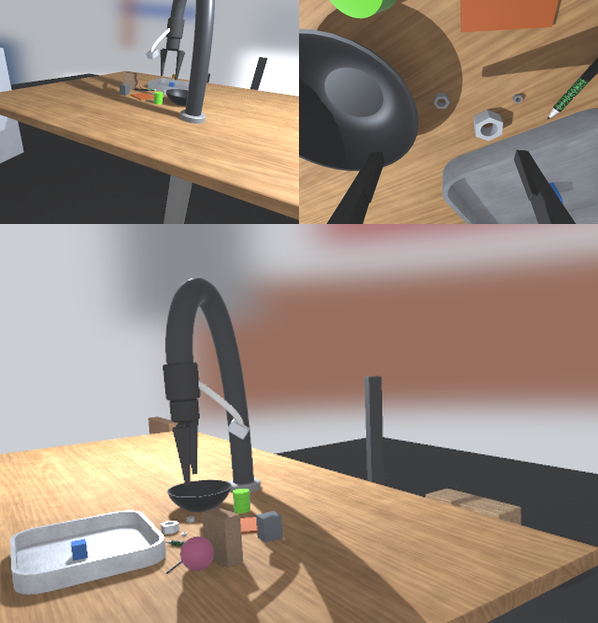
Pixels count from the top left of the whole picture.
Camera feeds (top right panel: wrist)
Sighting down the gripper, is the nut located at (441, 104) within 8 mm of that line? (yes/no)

No.

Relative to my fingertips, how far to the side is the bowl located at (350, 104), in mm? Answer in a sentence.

Taken left-right from the claw, the bowl located at (350, 104) is located 113 mm left.

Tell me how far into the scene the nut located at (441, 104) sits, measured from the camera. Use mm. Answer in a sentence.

The nut located at (441, 104) appears at a camera distance of 219 mm.

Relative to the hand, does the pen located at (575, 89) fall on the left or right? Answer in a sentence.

To grasp the pen located at (575, 89), the jaws have to slide right.

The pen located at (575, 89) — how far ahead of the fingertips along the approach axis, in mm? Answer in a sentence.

Measured along the approach axis, the fingertips are short of the pen located at (575, 89) by 90 mm.

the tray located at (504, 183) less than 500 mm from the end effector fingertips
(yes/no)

Yes.

